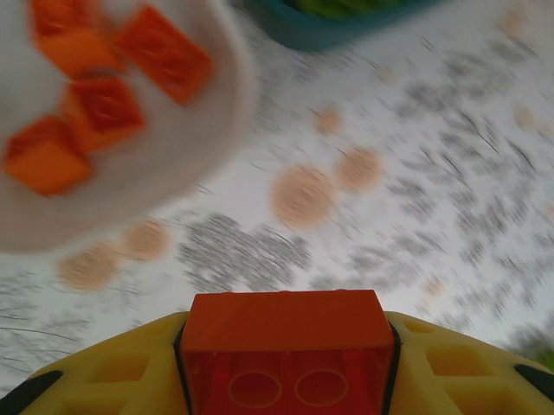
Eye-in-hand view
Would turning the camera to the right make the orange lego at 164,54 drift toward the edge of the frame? Yes.
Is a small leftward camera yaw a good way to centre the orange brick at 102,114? Yes.
